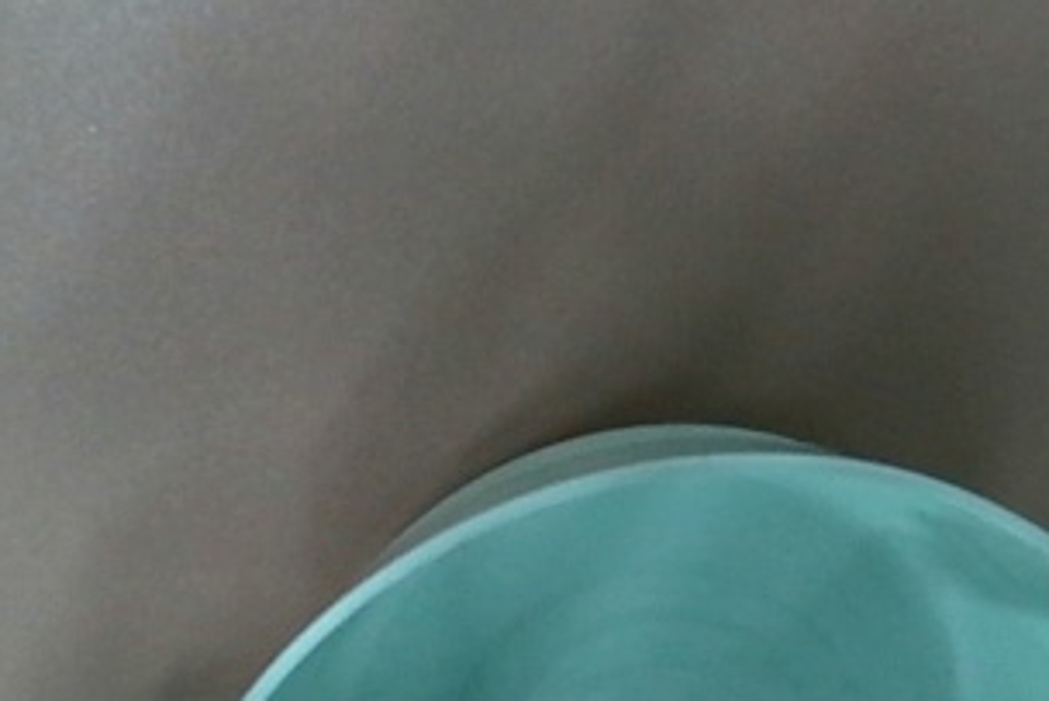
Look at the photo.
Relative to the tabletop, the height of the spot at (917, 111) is 0.0 cm.
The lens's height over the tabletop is 16.3 cm.
